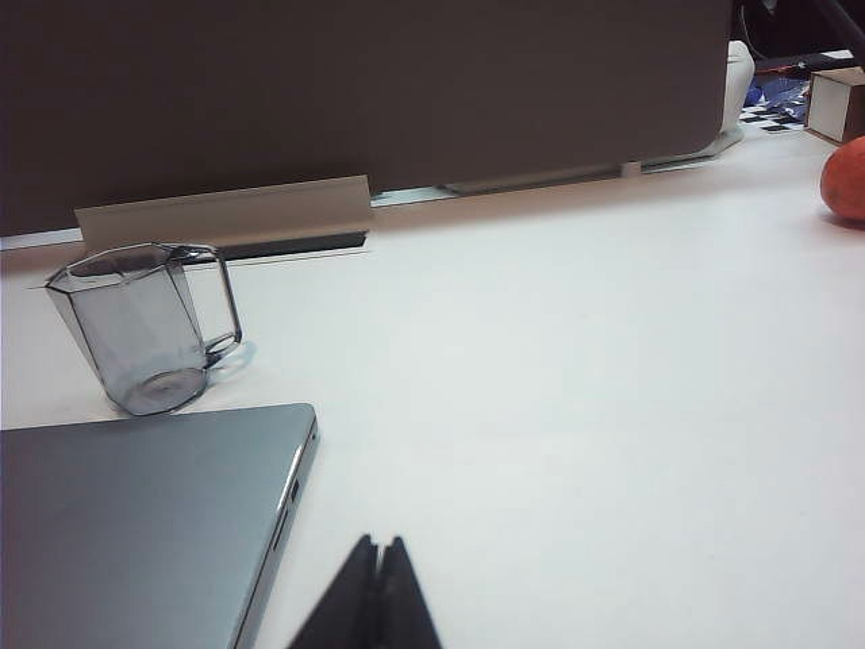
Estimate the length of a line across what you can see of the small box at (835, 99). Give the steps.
True size ≈ 8.9 cm
Endpoints: (835, 69), (835, 141)
Size in pixels = 141 − 69 = 72 px
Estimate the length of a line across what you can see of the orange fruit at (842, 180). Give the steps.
True size ≈ 6.0 cm
Endpoints: (842, 146), (842, 217)
Size in pixels = 217 − 146 = 71 px
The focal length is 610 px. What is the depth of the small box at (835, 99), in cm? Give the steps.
Distance = focal length × true size ÷ size in pixels = 610 × 8.9 ÷ 72 = 75.4 cm
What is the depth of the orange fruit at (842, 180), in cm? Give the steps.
Distance = focal length × true size ÷ size in pixels = 610 × 6.0 ÷ 71 = 51.5 cm
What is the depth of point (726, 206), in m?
0.63
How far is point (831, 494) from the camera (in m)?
0.29
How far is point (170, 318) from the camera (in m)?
0.41
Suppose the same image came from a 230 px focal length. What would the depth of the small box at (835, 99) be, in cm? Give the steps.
Distance = focal length × true size ÷ size in pixels = 230 × 8.9 ÷ 72 = 28.4 cm
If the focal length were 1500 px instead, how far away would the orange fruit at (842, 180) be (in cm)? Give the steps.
Distance = focal length × true size ÷ size in pixels = 1500 × 6.0 ÷ 71 = 126.8 cm
